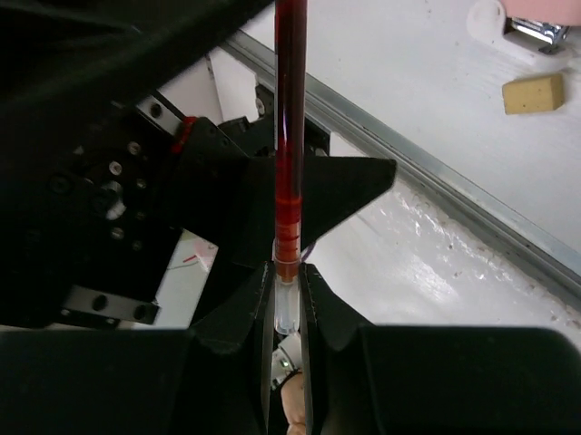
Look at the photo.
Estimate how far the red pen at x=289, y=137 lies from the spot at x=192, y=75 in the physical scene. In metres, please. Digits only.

0.718

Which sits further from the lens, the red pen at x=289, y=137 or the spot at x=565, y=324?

spot at x=565, y=324

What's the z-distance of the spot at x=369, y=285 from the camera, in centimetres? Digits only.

60.7

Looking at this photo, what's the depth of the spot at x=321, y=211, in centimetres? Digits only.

15.1

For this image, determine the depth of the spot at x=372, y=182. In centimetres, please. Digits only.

14.4

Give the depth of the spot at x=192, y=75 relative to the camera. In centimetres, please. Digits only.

74.9

